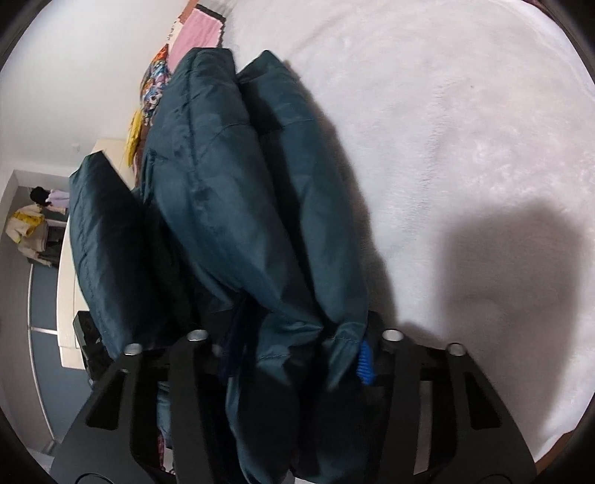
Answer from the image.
Is point (x=224, y=98) nearer the camera than point (x=295, y=61), or is it the reverse?
Point (x=224, y=98).
What depth would a depth sensor at the camera report for point (x=336, y=140) in mm?
108 mm.
What distance is point (x=268, y=202) from the camera at in mm?
81 mm.
Depth to point (x=388, y=228), please. Measure in mm.
87 mm.
Checking: how far is point (x=441, y=166) from my camera right now in mm?
69 mm.
What is the Euclidean distance between point (x=295, y=61) and point (x=313, y=264) in mm?
159 mm.
What's the depth to point (x=313, y=264) in mm?
81 mm.
